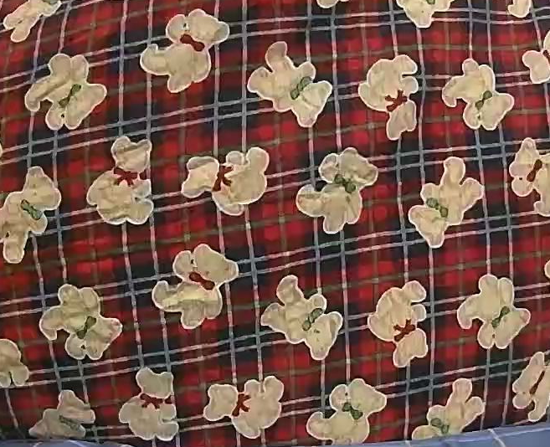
Camera distance of pixel (x=214, y=136) (inches)? Round it.
Answer:
18 inches, roughly.
What depth would a depth sensor at the camera report for pixel (x=211, y=218) (inches)? Round it.
Answer:
Estimated at 17 inches.
Please compute the straight-line distance between pixel (x=158, y=227) and pixel (x=330, y=36). Report lengths in inches. Round it.
Answer:
My estimate is 9 inches.
I want to know how far pixel (x=378, y=28) is from the camera. Report lengths in inches. Round it.
Answer:
It's roughly 18 inches from the lens.
Does pixel (x=1, y=144) fall at a range of less than 34 inches from the camera?
Answer:
yep
Estimate the camera's range to pixel (x=330, y=36). Report lengths in inches. Round it.
Answer:
18 inches from the camera.
